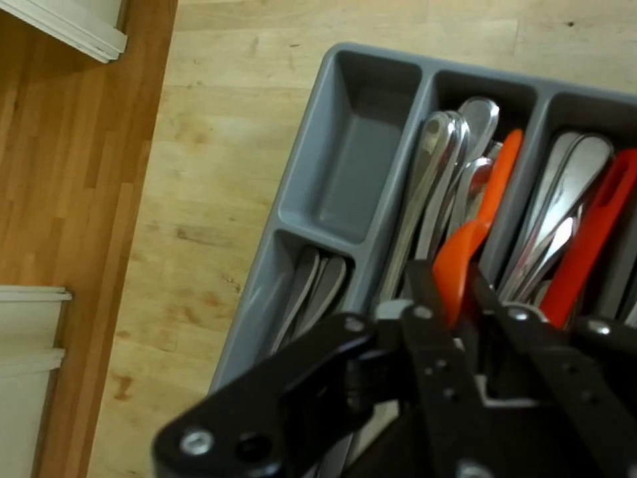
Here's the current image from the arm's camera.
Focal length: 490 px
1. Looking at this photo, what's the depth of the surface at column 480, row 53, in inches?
12.1 inches or so.
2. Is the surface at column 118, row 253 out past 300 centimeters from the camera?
nope
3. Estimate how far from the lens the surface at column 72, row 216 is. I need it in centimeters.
Maybe 164.1 centimeters.
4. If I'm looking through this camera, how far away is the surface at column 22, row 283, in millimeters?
The surface at column 22, row 283 sits about 1701 millimeters away.
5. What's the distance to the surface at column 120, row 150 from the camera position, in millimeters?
1588 millimeters, roughly.
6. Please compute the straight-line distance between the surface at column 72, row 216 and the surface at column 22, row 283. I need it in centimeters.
The distance is about 30.1 centimeters.
